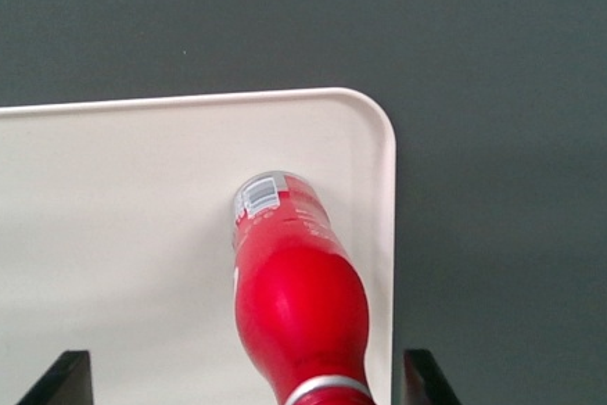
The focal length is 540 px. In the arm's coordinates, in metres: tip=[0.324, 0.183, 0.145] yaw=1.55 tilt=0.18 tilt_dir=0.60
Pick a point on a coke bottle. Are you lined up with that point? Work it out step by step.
Coke bottle: at (302, 323)
Going straight down, the gripper lands at: (236, 294)
Error right in the image ≈ 0.020 m
Error up in the image ≈ 0.002 m
Image right, in the arm's axes = (cos(yaw), sin(yaw)) = (cos(1.55), sin(1.55)) = (0.021, 1.000)
Image up, in the arm's axes = (-sin(yaw), cos(yaw)) = (-1.000, 0.021)
Move = error right * image right + error up * image up = 0.020 * (0.021, 1.000) + 0.002 * (-1.000, 0.021) = (-0.002, 0.020) m
Goal = tip + move = (0.324, 0.183) + (-0.002, 0.020) = (0.322, 0.203) m
Length of the move = sqrt((-0.002)^2 + 0.020^2) = 0.02010 m
Lined up (within 0.02 m)? 0.02010 >= 0.02, so no
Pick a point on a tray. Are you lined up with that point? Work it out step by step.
Tray: at (33, 261)
Going straight down, the gripper lands at: (236, 294)
Error right in the image ≈ -0.109 m
Error up in the image ≈ -0.029 m (measured in the arm's xy plane; from this camera angle, the point appears above the landing spot)
Image right, in the arm's axes = (cos(yaw), sin(yaw)) = (cos(1.55), sin(1.55)) = (0.021, 1.000)
Image up, in the arm's axes = (-sin(yaw), cos(yaw)) = (-1.000, 0.021)
Move = error right * image right + error up * image up = -0.109 * (0.021, 1.000) + (-0.029) * (-1.000, 0.021) = (0.027, -0.110) m
Goal = tip + move = (0.324, 0.183) + (0.027, -0.110) = (0.351, 0.073) m
Length of the move = sqrt(0.027^2 + (-0.110)^2) = 0.113 m
Lined up (within 0.02 m)? 0.113 >= 0.02, so no
